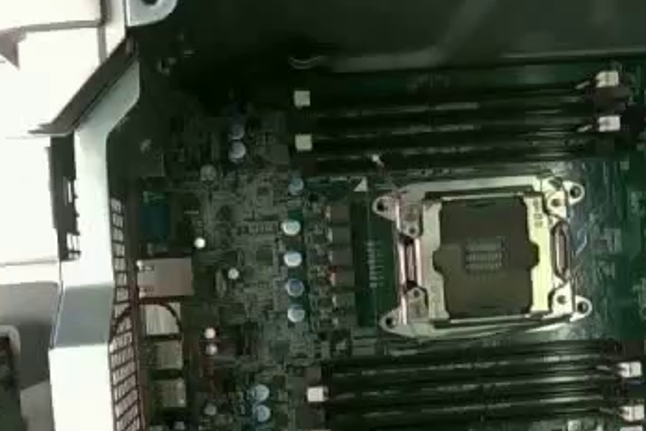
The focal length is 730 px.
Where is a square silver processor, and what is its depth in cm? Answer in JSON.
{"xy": [483, 253], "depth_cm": 35.4}
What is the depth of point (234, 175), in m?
0.35
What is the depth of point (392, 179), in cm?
35.4
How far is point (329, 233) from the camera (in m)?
0.35
